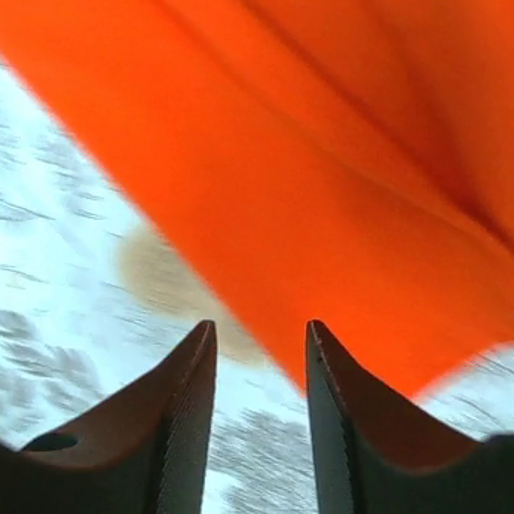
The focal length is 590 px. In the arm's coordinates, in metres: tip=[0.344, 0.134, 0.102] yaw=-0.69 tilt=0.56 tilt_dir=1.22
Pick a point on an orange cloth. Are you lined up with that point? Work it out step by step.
Orange cloth: at (421, 121)
Going straight down, the gripper lands at: (308, 231)
Gap right in the image ≈ 0.039 m
Gap up in the image ≈ 0.044 m
Image right, in the arm's axes = (cos(yaw), sin(yaw)) = (cos(-0.69), sin(-0.69)) = (0.771, -0.637)
Image up, in the arm's axes = (-sin(yaw), cos(yaw)) = (0.637, 0.771)
Move = gap right × image right + gap up × image up = 0.039 × (0.771, -0.637) + 0.044 × (0.637, 0.771) = (0.058, 0.009) m
Target = tip + move = (0.344, 0.134) + (0.058, 0.009) = (0.402, 0.143) m
Length of the move = √(0.058² + 0.009²) = 0.059 m
Lined up (within 0.02 m)? 0.059 ≥ 0.02, so no
